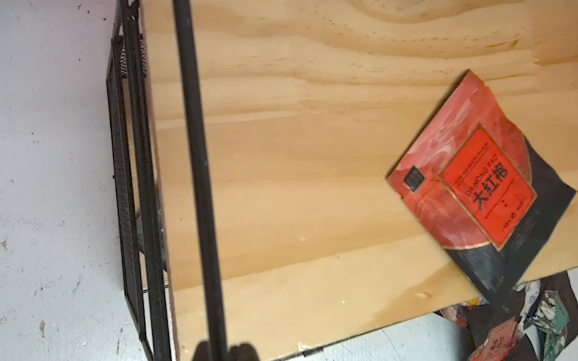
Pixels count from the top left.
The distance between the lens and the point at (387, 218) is 0.203 m.
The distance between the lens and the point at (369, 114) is 0.198 m.
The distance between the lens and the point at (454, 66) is 0.222 m.
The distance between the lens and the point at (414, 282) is 0.210 m.
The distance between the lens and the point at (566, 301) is 0.526 m.
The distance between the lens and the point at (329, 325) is 0.188 m.
